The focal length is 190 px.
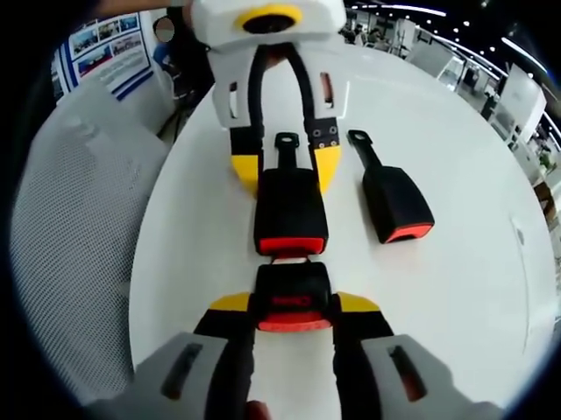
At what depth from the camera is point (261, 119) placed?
0.418 ft

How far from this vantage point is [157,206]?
0.171 meters

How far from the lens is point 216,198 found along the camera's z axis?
17.2 cm

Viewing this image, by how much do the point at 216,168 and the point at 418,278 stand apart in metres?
0.232

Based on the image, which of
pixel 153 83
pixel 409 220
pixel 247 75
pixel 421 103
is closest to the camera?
pixel 247 75

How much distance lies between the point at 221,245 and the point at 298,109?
0.227 meters

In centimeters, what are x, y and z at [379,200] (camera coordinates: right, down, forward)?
(7.6, -1.1, 14.0)

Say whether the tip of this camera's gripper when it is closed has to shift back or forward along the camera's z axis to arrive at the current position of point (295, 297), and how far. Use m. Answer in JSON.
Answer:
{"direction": "back", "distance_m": 0.020}

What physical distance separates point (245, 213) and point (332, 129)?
0.101m

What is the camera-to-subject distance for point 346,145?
207 millimetres

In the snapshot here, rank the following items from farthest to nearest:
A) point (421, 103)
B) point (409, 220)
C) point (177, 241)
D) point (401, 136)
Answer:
point (421, 103), point (401, 136), point (177, 241), point (409, 220)

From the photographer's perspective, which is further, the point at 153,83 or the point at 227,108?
the point at 153,83

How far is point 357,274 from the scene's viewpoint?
0.433 ft

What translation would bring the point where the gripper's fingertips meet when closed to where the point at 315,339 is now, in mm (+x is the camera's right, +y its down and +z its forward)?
(16, 28, -17)

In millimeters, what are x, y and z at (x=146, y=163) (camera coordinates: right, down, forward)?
(-190, -69, 192)

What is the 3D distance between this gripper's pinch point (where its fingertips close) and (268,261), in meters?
0.035

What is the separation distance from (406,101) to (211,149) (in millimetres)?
421

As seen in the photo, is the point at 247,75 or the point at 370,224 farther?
the point at 370,224

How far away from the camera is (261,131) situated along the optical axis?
0.128 m

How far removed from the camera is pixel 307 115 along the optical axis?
12.0cm

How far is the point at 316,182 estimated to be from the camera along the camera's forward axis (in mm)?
152

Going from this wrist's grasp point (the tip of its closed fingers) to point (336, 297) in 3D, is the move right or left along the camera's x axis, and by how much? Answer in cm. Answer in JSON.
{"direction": "right", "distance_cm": 2.5}

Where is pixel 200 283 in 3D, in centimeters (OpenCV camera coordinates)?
(-7.0, 5.7, 13.1)

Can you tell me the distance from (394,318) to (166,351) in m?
0.150

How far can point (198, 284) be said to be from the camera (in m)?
0.130

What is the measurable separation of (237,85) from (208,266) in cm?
14.0
